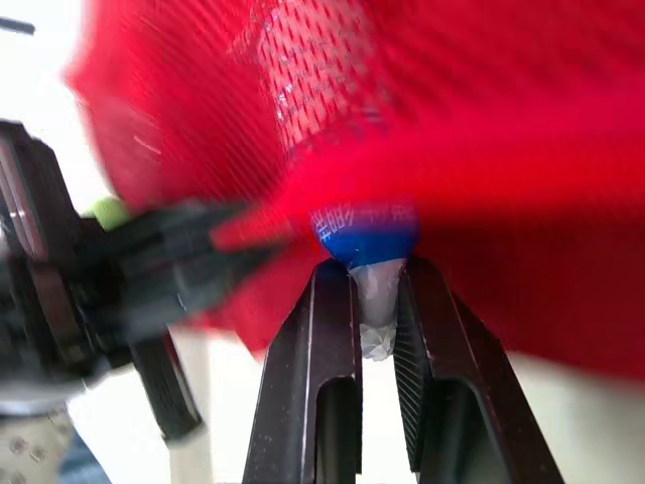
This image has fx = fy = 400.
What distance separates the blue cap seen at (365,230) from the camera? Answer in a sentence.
I'd estimate 8cm.
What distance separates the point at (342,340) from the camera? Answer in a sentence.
I'd estimate 6cm.
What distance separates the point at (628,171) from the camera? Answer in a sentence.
I'd estimate 6cm.
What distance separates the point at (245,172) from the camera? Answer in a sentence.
I'd estimate 12cm.
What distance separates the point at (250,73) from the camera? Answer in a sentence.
I'd estimate 12cm.
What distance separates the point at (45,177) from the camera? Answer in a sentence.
I'd estimate 11cm.
